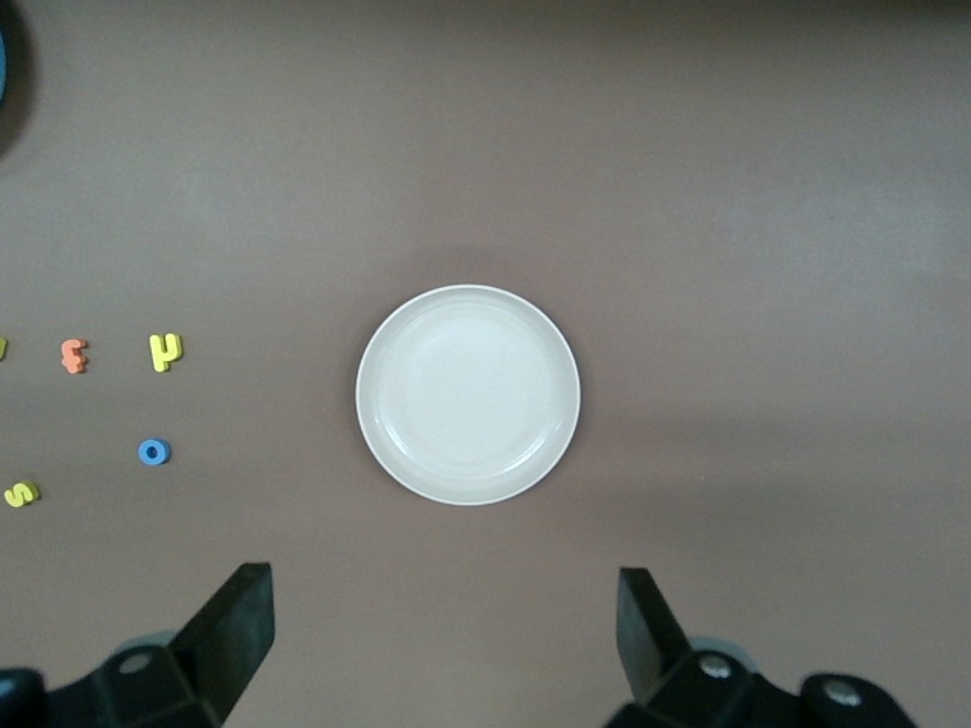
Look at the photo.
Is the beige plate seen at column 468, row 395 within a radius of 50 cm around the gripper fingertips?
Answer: yes
